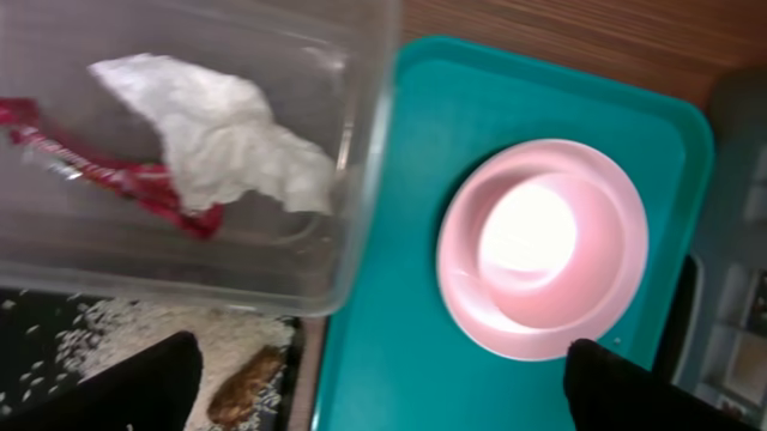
What's the distance between the gripper's fingertips and the white napkin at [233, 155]? Use cm. Answer in a sentence.
=> The straight-line distance between the gripper tips and the white napkin is 20.9 centimetres.
How far above or below the gripper's pointing line is the large teal serving tray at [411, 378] in the wrist camera image? Use cm. Answer in a sentence.
=> Looking through the wrist camera, the vertical separation between the gripper's forward line and the large teal serving tray is 20.6 centimetres down.
For alignment with the large teal serving tray, would you move the gripper left or right? Answer in a sentence.
=> Aligning the TCP with the large teal serving tray requires a shift to the right.
What's the spacing between the jaw tips and the red wrapper? Use cm. Answer in a sentence.
=> Measured at the fingertips, my distance to the red wrapper is 22.9 centimetres.
Estimate the distance from the camera to the large teal serving tray. Use cm. Answer in a sentence.
=> The depth at the large teal serving tray is 34.1 centimetres.
